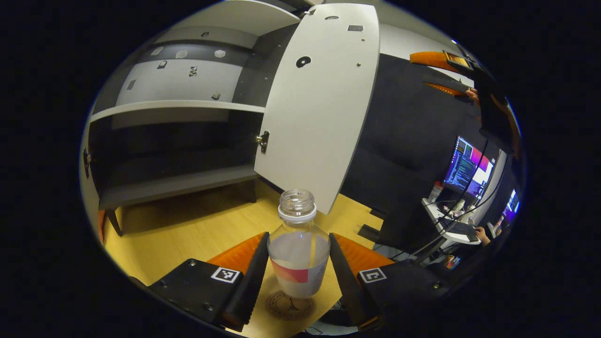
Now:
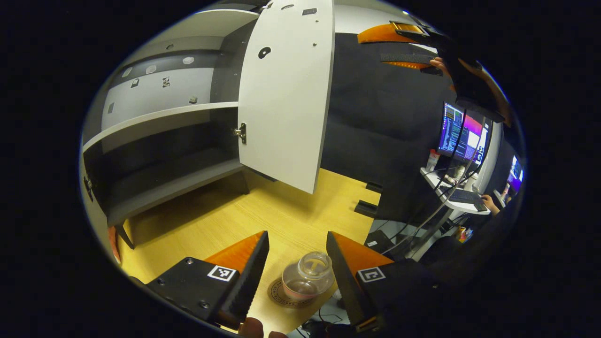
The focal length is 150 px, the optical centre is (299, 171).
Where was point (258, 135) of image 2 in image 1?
[280, 146]
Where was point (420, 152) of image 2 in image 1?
[425, 183]
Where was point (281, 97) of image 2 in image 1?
[314, 112]
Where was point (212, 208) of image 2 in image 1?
[215, 211]
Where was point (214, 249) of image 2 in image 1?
[212, 252]
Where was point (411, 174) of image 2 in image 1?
[412, 204]
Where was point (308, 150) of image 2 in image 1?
[332, 171]
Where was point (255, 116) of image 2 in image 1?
[281, 126]
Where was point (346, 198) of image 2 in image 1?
[350, 221]
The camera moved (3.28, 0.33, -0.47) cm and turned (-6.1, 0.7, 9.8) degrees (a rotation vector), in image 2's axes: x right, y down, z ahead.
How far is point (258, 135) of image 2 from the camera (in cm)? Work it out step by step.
In image 1: (280, 146)
Lens distortion: too large to triangulate
Depth ≈ 29.7 cm
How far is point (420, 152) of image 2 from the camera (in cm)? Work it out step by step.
In image 1: (425, 183)
Lens distortion: too large to triangulate
Depth ≈ 69.4 cm
